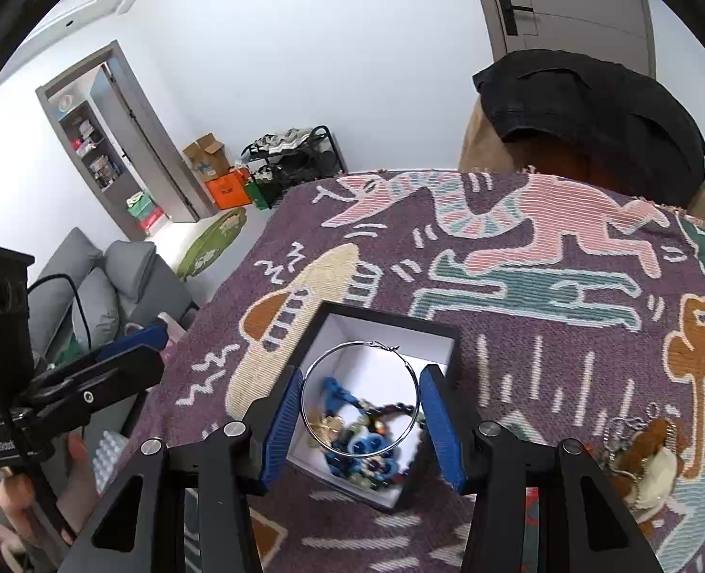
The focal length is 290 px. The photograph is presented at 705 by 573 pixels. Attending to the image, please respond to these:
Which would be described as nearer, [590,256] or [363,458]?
[363,458]

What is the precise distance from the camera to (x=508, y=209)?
0.301 metres

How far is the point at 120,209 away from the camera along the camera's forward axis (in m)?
2.590

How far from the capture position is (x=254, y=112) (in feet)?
5.659

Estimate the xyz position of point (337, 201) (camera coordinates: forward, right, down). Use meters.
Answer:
(0.416, -0.021, -0.123)

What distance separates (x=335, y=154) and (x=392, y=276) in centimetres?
171.7

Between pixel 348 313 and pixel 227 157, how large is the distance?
2.503 meters

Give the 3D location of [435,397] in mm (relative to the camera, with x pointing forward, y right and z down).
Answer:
(97, 30, 40)

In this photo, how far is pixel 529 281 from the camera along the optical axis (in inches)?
9.38

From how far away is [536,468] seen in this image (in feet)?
0.185

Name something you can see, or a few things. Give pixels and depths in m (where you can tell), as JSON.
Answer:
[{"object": "furry brown toy", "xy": [649, 452]}, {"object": "black cloth", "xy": [593, 113]}, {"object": "silver hoop", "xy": [360, 396]}, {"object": "beads", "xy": [368, 447], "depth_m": 0.175}]

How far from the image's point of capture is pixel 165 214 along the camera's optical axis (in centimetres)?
300.7

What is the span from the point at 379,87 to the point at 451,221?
4.737ft

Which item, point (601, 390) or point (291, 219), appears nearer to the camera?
point (601, 390)

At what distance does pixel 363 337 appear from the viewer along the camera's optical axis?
23.8 cm

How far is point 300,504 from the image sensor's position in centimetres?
17.4

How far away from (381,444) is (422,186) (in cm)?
31.0

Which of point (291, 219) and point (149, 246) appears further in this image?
point (149, 246)
